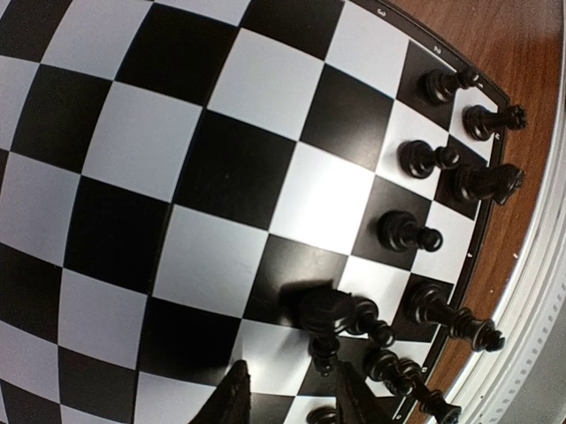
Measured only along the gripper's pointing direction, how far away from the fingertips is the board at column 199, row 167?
About 0.024 meters, forward only.

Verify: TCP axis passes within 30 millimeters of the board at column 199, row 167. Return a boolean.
false

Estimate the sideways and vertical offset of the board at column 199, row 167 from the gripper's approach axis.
It's 0.030 meters left and 0.065 meters up.

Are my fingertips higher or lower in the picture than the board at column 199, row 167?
The fingertips are lower in the picture.

